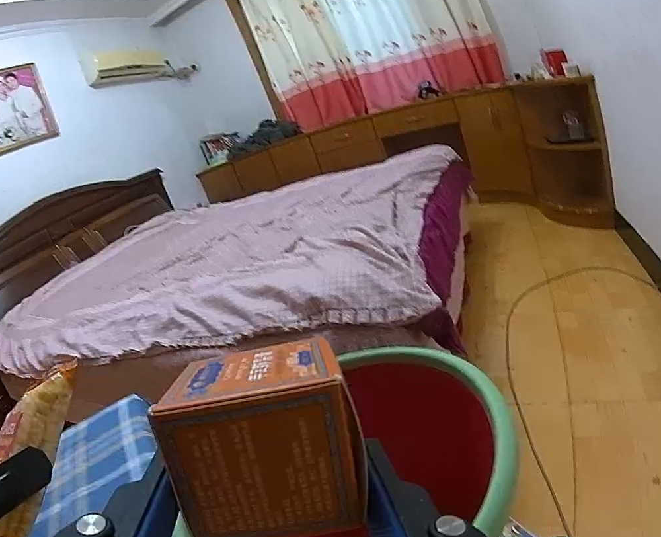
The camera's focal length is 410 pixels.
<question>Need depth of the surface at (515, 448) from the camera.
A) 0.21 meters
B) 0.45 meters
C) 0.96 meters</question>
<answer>A) 0.21 meters</answer>
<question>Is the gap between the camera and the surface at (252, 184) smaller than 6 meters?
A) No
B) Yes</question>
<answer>B) Yes</answer>
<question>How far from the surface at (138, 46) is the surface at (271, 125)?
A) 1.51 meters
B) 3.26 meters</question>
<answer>A) 1.51 meters</answer>
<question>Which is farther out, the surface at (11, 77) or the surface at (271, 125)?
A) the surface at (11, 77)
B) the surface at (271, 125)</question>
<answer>B) the surface at (271, 125)</answer>
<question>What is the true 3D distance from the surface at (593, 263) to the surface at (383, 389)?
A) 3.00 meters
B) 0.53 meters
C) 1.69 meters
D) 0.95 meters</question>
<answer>C) 1.69 meters</answer>
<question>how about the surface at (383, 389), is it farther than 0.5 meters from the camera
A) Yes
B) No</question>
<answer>B) No</answer>
